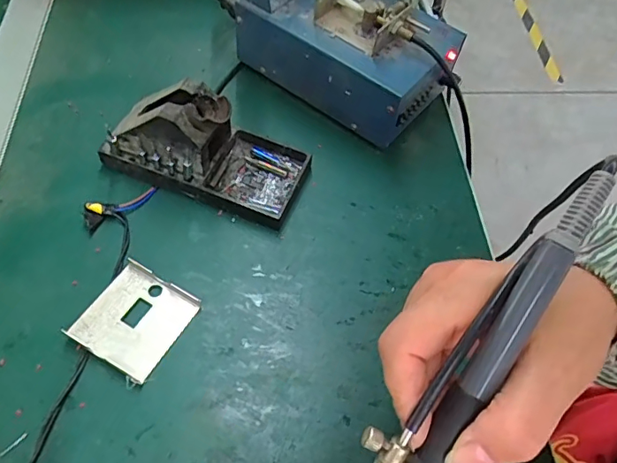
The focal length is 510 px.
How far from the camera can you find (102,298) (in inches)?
14.30

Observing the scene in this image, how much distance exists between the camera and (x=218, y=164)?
1.401 feet

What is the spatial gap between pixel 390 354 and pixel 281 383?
16.5 centimetres

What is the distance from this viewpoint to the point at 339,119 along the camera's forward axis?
1.577 feet

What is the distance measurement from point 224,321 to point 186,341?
3.0 centimetres

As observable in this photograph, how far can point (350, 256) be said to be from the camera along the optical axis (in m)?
0.405

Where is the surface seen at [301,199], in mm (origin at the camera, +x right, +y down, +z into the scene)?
(-6, -27, 429)

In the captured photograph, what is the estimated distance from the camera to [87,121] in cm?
46.1

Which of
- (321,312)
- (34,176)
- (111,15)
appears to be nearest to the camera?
(321,312)

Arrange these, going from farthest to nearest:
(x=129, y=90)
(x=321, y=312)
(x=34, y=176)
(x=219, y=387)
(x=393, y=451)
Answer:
(x=129, y=90) > (x=34, y=176) > (x=321, y=312) > (x=219, y=387) > (x=393, y=451)

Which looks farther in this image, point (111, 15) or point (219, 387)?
point (111, 15)

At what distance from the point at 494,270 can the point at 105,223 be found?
12.07 inches

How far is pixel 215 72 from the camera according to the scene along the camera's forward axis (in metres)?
0.513

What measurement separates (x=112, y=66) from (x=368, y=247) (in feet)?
1.054

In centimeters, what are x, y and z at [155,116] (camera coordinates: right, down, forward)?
(-11.6, -8.7, 38.4)

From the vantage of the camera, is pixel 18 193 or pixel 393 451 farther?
pixel 18 193

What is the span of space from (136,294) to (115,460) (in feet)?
0.362

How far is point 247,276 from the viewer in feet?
1.277

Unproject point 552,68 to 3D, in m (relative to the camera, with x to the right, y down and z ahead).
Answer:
(0.952, -0.638, 1.986)

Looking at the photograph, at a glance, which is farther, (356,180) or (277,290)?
(356,180)

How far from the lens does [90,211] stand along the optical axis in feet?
1.308

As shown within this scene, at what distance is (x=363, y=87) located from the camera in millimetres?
431

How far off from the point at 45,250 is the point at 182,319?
0.403ft
